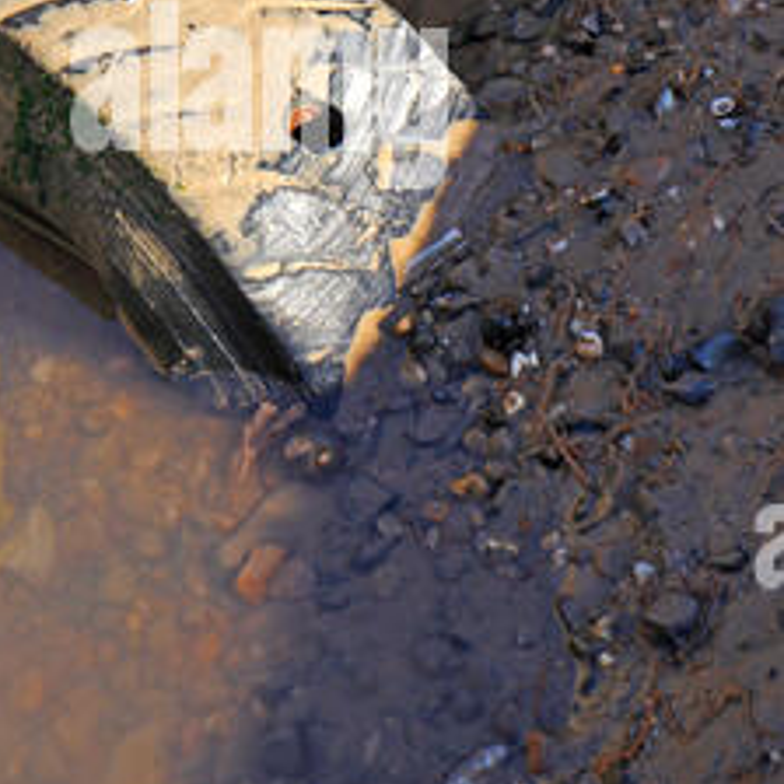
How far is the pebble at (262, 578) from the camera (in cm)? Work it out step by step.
Endpoints: (276, 545), (244, 602)
Physical size ≈ 11.1 cm
Size in pixels = √((276 - 244)² + (602 - 545)²) = 65 px
Focal length ≈ 1710 px
Distance = focal length · physical size / size in pixels = 1710 · 11.1 / 65 = 292.0 cm
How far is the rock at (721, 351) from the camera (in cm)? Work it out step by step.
Endpoints: (694, 367), (740, 335)
Physical size ≈ 9.2 cm
Size in pixels = √((740 - 694)² + (367 - 335)²) = 56 px
Distance = focal length · physical size / size in pixels = 1710 · 9.2 / 56 = 280.9 cm
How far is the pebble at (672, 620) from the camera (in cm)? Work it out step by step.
Endpoints: (641, 619), (702, 619)
Physical size ≈ 9.2 cm
Size in pixels = 702 - 641 = 61 px
Distance = focal length · physical size / size in pixels = 1710 · 9.2 / 61 = 257.9 cm
